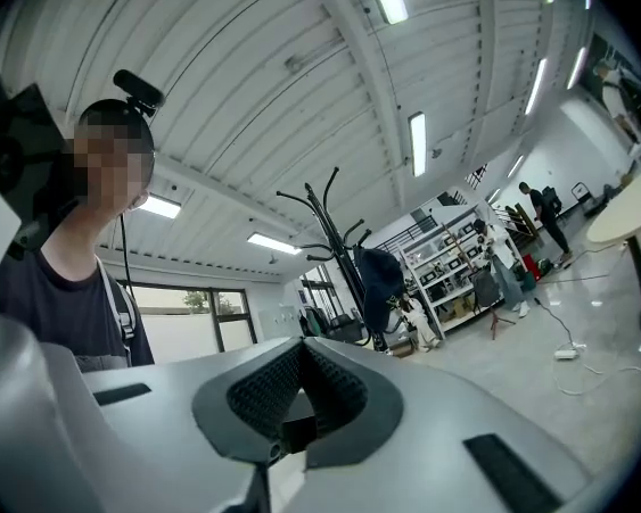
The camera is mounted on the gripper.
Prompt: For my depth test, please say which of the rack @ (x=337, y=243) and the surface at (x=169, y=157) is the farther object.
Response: The surface at (x=169, y=157).

